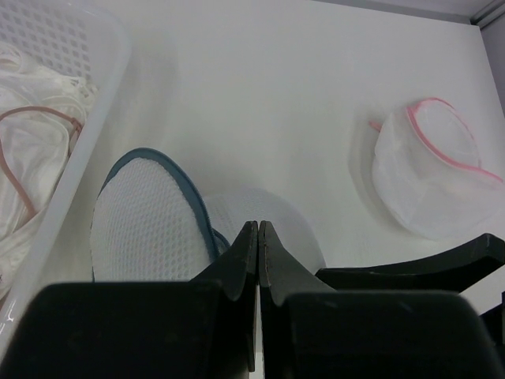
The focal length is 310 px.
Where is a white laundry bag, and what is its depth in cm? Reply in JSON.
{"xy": [432, 181], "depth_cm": 43.8}
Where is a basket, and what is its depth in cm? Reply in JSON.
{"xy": [76, 39], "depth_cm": 30.6}
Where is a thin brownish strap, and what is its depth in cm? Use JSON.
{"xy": [16, 185], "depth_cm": 24.3}
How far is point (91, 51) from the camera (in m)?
0.31
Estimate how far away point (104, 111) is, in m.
0.27
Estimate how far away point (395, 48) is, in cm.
53.7
